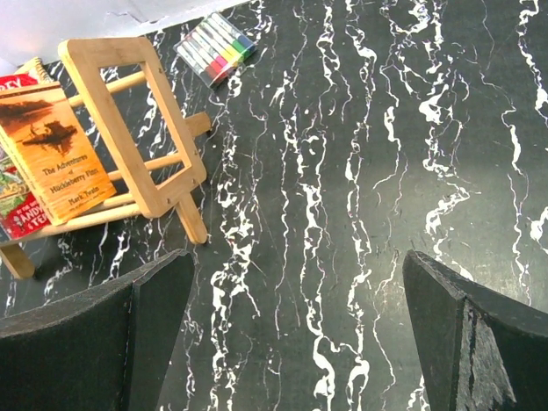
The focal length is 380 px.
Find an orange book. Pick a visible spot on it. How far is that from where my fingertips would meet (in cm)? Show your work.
Where the fingertips would meet: at (295, 259), depth ≈ 14.9 cm
Orange book: at (28, 113), depth ≈ 48.8 cm
Forward = object depth - fingertip depth = 48.8 - 14.9 = 33.9 cm
Right of the fingertips ≈ -36.4 cm
Down from the fingertips ≈ -14.9 cm
Distance = sqrt(forward^2 + right^2 + down^2) = sqrt(33.9^2 + (-36.4)^2 + (-14.9)^2) = 51.9 cm
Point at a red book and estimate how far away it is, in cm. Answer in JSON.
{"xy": [3, 199], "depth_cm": 49.0}
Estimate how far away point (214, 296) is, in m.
0.506
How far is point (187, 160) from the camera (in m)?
0.527
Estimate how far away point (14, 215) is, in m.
0.498
